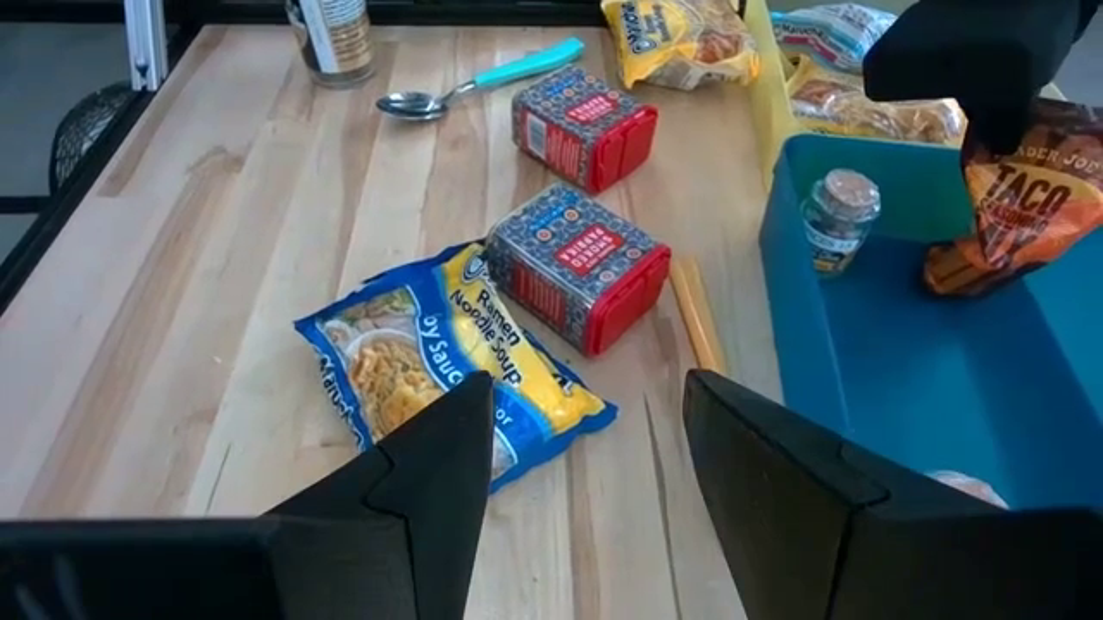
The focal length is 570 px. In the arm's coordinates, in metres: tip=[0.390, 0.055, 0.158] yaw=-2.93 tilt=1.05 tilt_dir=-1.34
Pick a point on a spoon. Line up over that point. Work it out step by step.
Spoon: pixel (416, 105)
Where the gripper would land: (585, 601)
Error right in the image ≈ -0.119 m
Error up in the image ≈ 0.338 m
Image right, in the arm's axes = (cos(yaw), sin(yaw)) = (cos(-2.93), sin(-2.93)) = (-0.978, -0.210)
Image up, in the arm's axes = (-sin(yaw), cos(yaw)) = (0.210, -0.978)
Move = error right × image right + error up × image up = -0.119 × (-0.978, -0.210) + 0.338 × (0.210, -0.978) = (0.187, -0.306) m
Target = tip + move = (0.390, 0.055) + (0.187, -0.306) = (0.577, -0.251) m
Length of the move = √(0.187² + (-0.306)²) = 0.359 m
Lined up before moving (within 0.02 m)? 0.359 ≥ 0.02, so no
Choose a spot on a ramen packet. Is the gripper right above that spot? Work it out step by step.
Ramen packet: pixel (423, 328)
Where the gripper would land: (585, 601)
Error right in the image ≈ -0.079 m
Error up in the image ≈ 0.117 m
Image right, in the arm's axes = (cos(yaw), sin(yaw)) = (cos(-2.93), sin(-2.93)) = (-0.978, -0.210)
Image up, in the arm's axes = (-sin(yaw), cos(yaw)) = (0.210, -0.978)
Move = error right × image right + error up × image up = -0.079 × (-0.978, -0.210) + 0.117 × (0.210, -0.978) = (0.102, -0.098) m
Target = tip + move = (0.390, 0.055) + (0.102, -0.098) = (0.492, -0.043) m
Length of the move = √(0.102² + (-0.098)²) = 0.141 m
Lined up (within 0.02 m)? 0.141 ≥ 0.02, so no
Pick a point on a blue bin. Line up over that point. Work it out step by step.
Blue bin: pixel (955, 381)
Where the gripper would land: (585, 601)
Error right in the image ≈ 0.210 m
Error up in the image ≈ 0.110 m
Image right, in the arm's axes = (cos(yaw), sin(yaw)) = (cos(-2.93), sin(-2.93)) = (-0.978, -0.210)
Image up, in the arm's axes = (-sin(yaw), cos(yaw)) = (0.210, -0.978)
Move = error right × image right + error up × image up = 0.210 × (-0.978, -0.210) + 0.110 × (0.210, -0.978) = (-0.182, -0.152) m
Target = tip + move = (0.390, 0.055) + (-0.182, -0.152) = (0.208, -0.097) m
Length of the move = √((-0.182)² + (-0.152)²) = 0.237 m
Lined up before moving (within 0.02 m)? 0.237 ≥ 0.02, so no
